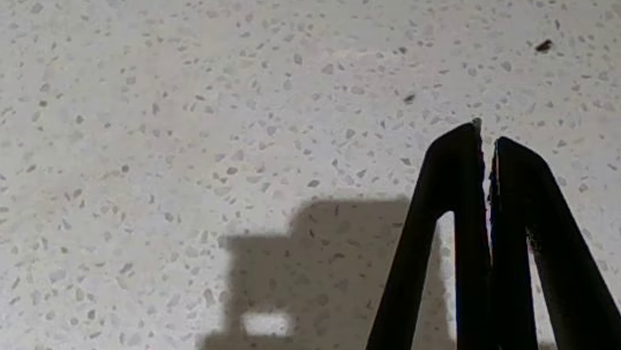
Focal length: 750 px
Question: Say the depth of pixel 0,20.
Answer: about 29.2 cm

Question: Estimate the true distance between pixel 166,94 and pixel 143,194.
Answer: about 3.9 cm

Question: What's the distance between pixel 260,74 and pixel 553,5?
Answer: about 11.7 cm

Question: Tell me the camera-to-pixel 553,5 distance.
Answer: about 28.5 cm

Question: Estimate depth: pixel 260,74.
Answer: about 27.7 cm

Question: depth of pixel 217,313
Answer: about 24.3 cm

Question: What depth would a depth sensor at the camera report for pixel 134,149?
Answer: about 26.8 cm

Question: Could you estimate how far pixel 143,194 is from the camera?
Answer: about 26.1 cm

